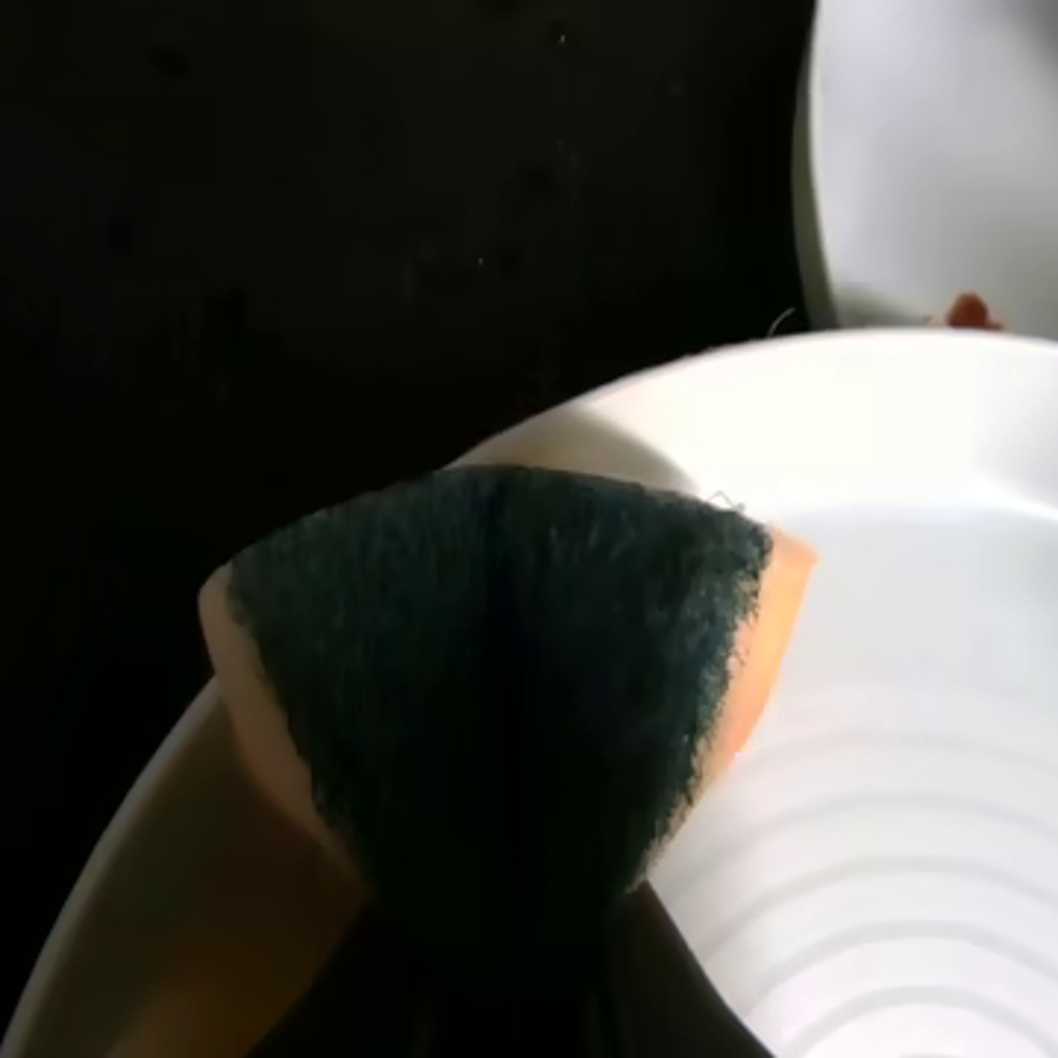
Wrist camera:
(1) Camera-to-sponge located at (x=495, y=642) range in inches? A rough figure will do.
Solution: roughly 3 inches
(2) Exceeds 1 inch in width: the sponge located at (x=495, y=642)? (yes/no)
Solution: yes
